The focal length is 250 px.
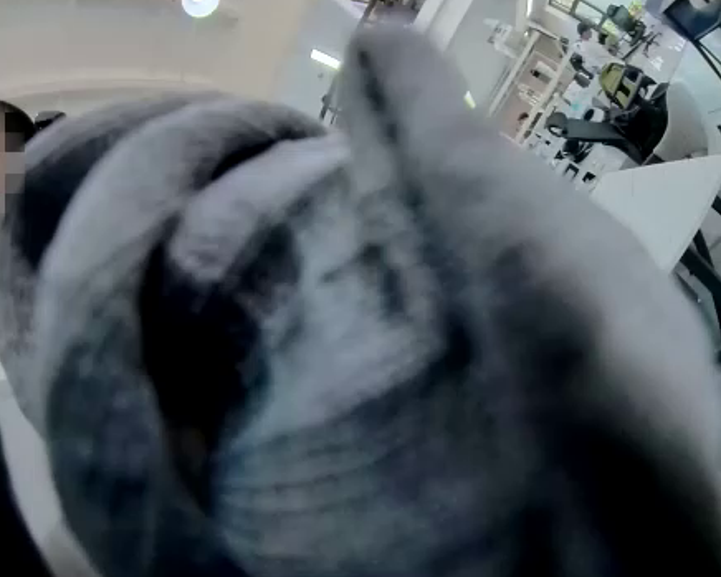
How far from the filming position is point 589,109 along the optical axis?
180.8 centimetres

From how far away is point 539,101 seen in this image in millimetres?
1983

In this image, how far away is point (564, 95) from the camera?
1.915 meters

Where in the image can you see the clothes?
(344, 341)

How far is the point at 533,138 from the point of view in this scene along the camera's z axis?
2.257 meters
